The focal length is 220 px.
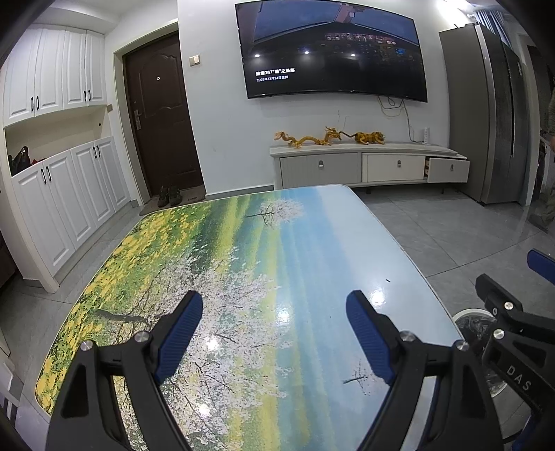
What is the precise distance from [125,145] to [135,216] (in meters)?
0.84

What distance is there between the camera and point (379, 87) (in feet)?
4.25

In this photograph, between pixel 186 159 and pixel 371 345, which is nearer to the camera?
pixel 371 345

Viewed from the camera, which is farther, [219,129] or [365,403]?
[219,129]

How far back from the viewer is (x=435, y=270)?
2.614 ft

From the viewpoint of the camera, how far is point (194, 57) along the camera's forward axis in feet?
3.94

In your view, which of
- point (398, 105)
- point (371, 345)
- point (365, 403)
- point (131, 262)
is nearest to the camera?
point (371, 345)

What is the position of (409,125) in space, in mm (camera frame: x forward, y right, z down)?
(1496, 1169, -902)

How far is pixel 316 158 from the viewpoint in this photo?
137.2 centimetres

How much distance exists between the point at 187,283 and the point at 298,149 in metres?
1.28

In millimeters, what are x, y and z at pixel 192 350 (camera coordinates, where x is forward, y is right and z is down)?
(188, -91, 132)

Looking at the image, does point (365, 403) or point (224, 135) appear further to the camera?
point (224, 135)

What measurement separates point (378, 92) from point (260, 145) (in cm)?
105.9

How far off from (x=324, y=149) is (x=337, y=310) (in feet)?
4.29

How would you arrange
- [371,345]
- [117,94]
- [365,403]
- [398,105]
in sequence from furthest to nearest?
[117,94], [398,105], [365,403], [371,345]

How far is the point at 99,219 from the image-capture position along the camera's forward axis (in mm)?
1572

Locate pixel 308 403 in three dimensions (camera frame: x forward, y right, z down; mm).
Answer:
(132, 27, 148)

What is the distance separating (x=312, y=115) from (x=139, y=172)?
6.607ft

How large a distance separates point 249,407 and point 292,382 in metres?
0.04

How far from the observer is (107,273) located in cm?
32.1

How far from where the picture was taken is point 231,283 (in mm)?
277

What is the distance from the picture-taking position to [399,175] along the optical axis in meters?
1.44

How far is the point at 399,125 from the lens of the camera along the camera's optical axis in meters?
1.50
